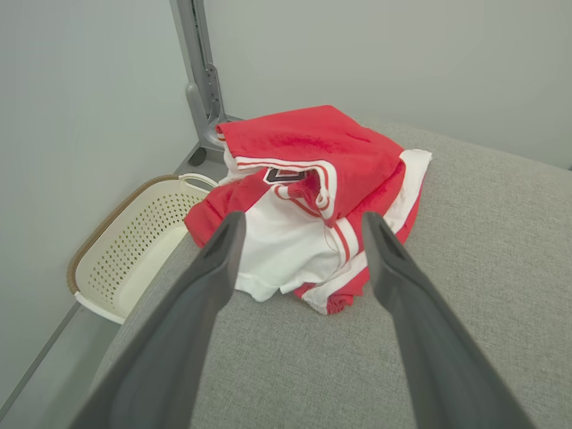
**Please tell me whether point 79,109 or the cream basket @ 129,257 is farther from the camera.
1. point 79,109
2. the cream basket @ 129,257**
2

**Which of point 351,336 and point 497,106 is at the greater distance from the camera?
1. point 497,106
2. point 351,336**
1

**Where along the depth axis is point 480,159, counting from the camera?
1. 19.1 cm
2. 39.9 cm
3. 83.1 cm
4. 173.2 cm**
2

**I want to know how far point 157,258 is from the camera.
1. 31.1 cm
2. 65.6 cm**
2

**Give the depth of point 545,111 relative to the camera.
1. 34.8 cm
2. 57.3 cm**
2

